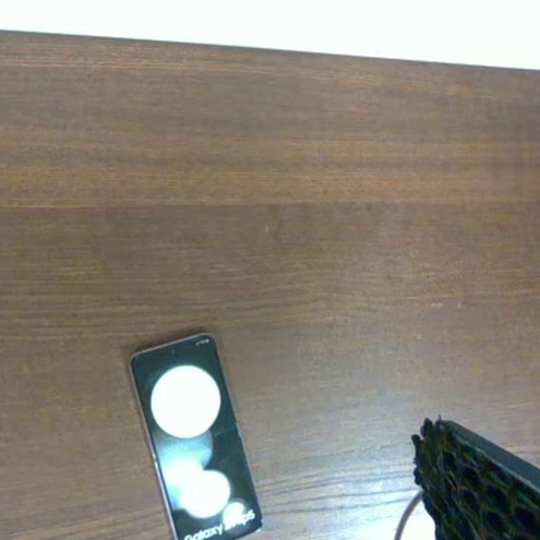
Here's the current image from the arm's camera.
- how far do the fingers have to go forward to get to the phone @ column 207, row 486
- 200 millimetres
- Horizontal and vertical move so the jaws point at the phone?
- 4 millimetres to the right, 252 millimetres down
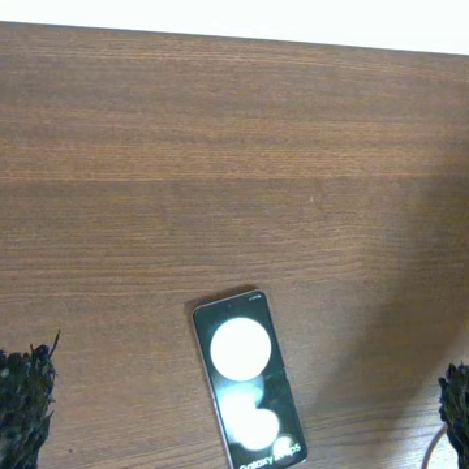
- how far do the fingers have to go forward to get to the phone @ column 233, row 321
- 246 millimetres
